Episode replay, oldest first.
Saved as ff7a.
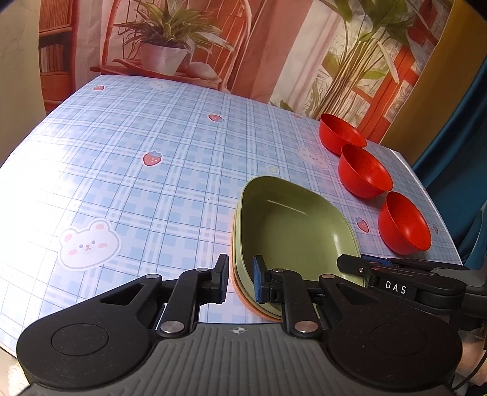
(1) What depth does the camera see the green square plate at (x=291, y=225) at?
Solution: 24.3 cm
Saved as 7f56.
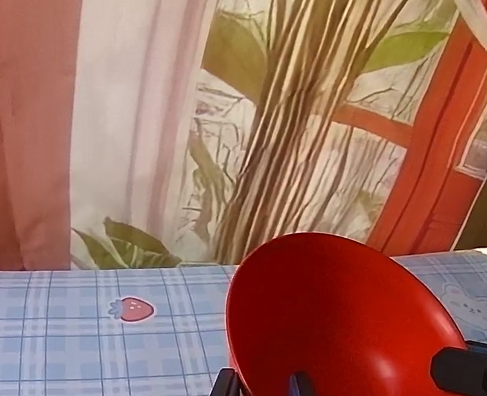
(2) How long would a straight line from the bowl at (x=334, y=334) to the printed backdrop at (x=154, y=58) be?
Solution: 24.8 cm
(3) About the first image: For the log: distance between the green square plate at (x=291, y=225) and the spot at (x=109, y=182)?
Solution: 22.1 cm
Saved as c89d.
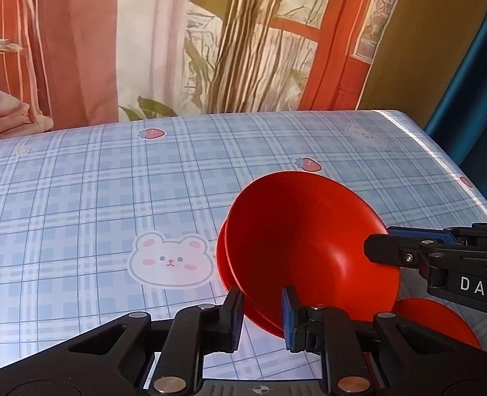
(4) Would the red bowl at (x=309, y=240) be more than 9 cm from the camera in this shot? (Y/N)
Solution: Y
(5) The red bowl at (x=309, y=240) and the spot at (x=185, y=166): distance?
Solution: 16.6 cm
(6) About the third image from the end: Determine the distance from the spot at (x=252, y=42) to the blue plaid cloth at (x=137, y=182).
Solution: 48.9 cm
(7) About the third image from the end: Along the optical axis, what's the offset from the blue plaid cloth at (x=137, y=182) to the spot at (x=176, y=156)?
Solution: 4.8 cm
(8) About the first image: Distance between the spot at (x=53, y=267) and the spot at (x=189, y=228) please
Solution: 15.4 cm
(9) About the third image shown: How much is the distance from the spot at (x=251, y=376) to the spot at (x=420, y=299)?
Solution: 13.3 cm
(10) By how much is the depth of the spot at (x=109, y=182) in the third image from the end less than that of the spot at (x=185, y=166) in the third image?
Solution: 7.9 cm
